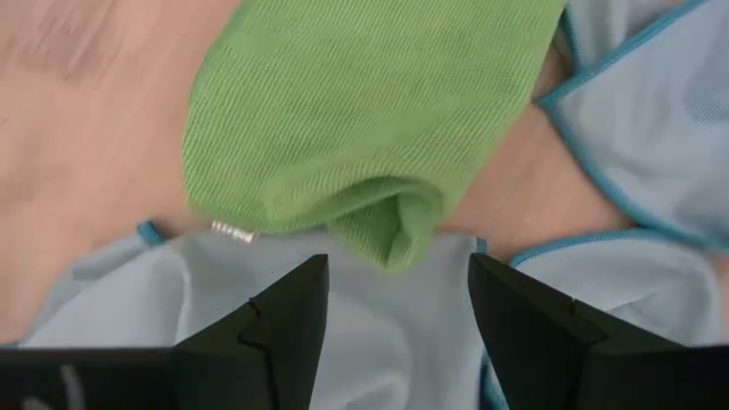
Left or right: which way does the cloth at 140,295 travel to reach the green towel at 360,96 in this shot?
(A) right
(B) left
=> A
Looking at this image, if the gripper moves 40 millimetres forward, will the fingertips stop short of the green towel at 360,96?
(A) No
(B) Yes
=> B
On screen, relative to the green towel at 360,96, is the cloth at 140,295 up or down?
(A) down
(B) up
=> A
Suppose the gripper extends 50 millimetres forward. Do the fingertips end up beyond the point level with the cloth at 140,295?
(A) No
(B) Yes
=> B
